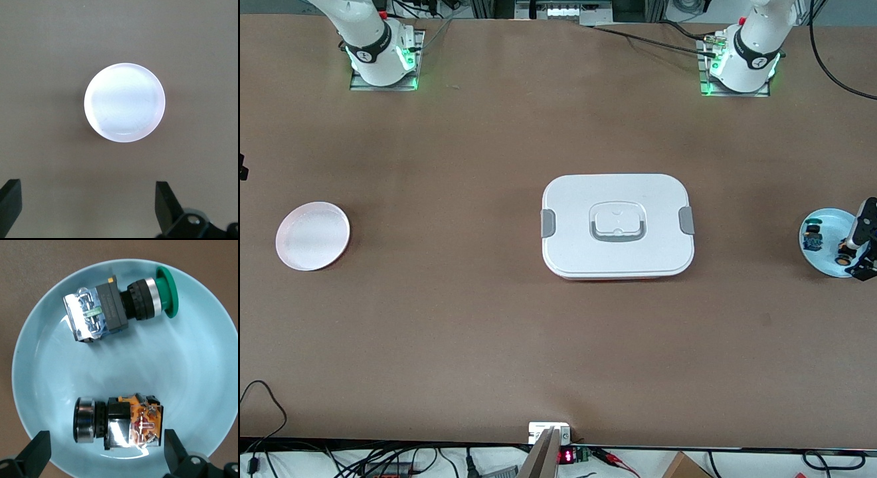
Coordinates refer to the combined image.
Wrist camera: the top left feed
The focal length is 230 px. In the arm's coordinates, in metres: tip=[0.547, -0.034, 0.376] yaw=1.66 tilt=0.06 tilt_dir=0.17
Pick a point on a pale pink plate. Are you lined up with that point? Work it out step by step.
Pale pink plate: at (125, 102)
Going straight down, the gripper lands at: (98, 100)
Error right in the picture ≈ 0.061 m
Error up in the picture ≈ -0.009 m
Picture right, in the arm's axes = (cos(yaw), sin(yaw)) = (cos(1.66), sin(1.66)) = (-0.089, 0.996)
Picture up, in the arm's axes = (-sin(yaw), cos(yaw)) = (-0.996, -0.089)
Move = error right · picture right + error up · picture up = 0.061 · (-0.089, 0.996) + (-0.009) · (-0.996, -0.089) = (0.004, 0.062) m
Target = tip + move = (0.547, -0.034) + (0.004, 0.062) = (0.551, 0.028) m
Distance to move = √(0.004² + 0.062²) = 0.062 m
Lined up (within 0.02 m)? 0.062 ≥ 0.02, so no
